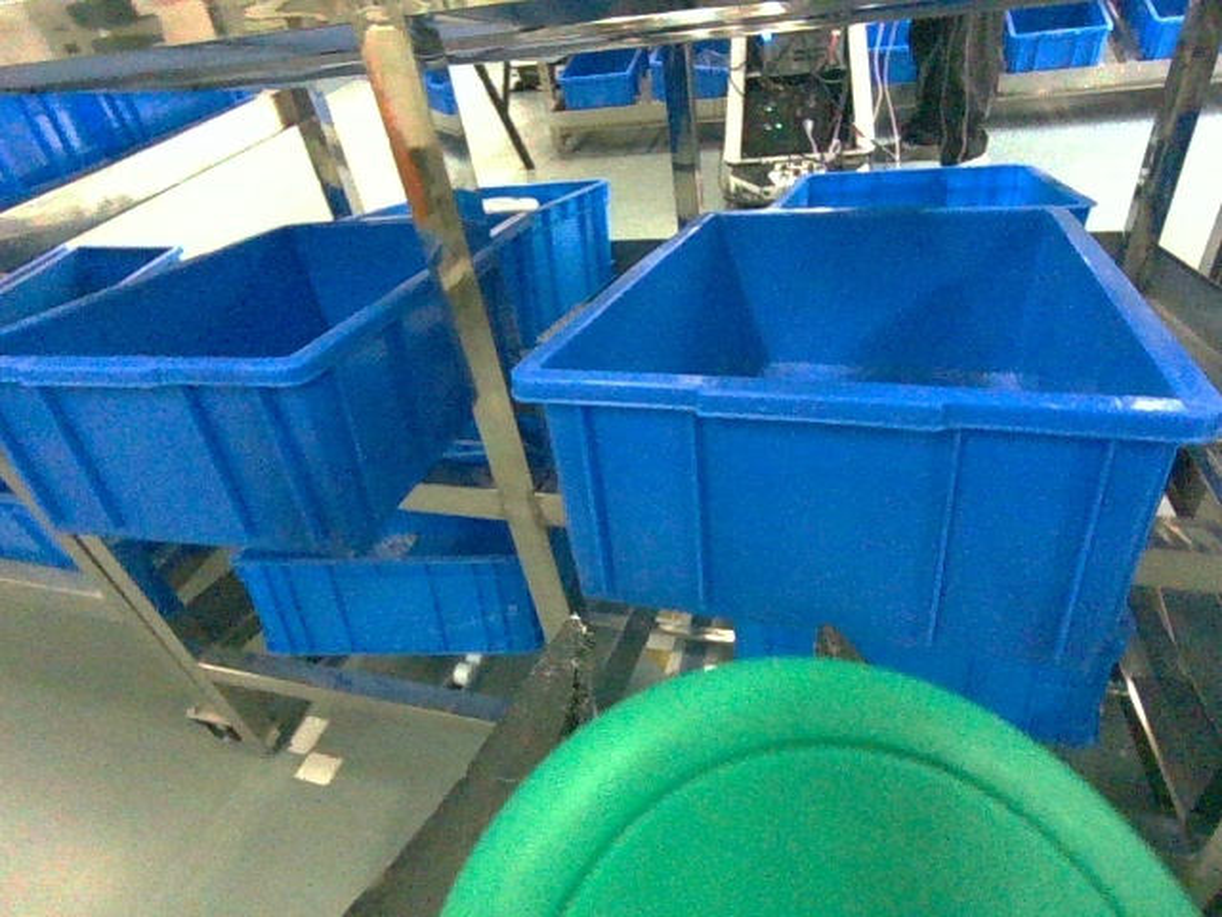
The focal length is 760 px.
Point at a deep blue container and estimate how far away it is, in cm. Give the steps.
Location: (902, 425)
Edge pixels: (517, 368), (1174, 452)
Span in the image = √((1174 − 517)² + (452 − 368)²) = 662 px
True span ≈ 34.2 cm
Depth = focal length × true span / span in the image = 760 × 34.2 / 662 = 39.3 cm
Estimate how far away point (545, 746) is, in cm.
7.4
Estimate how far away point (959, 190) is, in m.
1.115
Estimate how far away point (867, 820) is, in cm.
7.0
